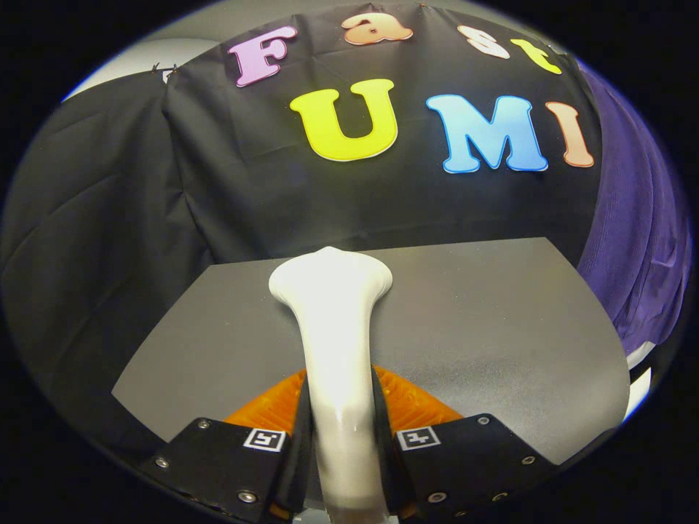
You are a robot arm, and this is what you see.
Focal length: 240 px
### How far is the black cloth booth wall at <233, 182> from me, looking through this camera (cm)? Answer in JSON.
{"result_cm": 65.6}

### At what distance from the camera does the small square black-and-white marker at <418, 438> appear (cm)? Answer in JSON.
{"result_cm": 5.9}

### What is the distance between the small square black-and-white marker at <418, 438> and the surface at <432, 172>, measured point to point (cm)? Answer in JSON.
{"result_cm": 72.0}

